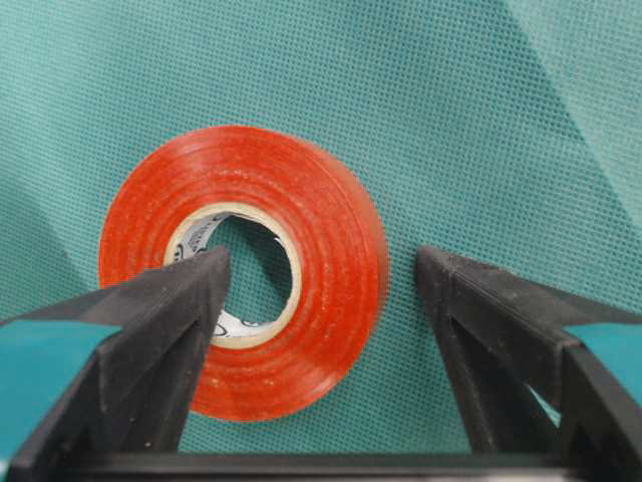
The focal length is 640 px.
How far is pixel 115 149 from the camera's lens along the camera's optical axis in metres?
0.18

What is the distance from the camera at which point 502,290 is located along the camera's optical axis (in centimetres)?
12.1

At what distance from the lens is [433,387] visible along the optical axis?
0.533 feet

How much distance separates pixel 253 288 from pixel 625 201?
9.4 centimetres

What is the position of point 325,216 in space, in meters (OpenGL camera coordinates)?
(0.003, 0.005, -0.145)

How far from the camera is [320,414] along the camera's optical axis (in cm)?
17.0

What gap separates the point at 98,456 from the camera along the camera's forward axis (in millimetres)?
95

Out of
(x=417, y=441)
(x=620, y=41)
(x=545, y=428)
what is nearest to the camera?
(x=545, y=428)

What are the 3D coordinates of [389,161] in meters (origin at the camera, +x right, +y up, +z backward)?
(0.020, 0.019, -0.160)

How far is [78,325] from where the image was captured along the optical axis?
0.339 ft

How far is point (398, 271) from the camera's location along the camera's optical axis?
0.529 ft

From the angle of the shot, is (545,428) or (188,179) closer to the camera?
(545,428)

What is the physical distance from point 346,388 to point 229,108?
8.0 cm

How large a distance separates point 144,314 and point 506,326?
2.45 inches

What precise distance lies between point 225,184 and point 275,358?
43 mm

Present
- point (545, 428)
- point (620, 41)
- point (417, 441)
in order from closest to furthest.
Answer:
1. point (545, 428)
2. point (620, 41)
3. point (417, 441)

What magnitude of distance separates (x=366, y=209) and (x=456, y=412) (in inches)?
2.25

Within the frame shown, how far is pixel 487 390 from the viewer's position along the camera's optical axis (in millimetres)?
130

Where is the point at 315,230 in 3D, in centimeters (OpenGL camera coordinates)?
(0.1, 0.1, -14.5)

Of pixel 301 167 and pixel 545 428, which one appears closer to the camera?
pixel 545 428

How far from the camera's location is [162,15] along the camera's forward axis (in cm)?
17.1

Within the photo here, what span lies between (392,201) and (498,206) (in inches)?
1.00
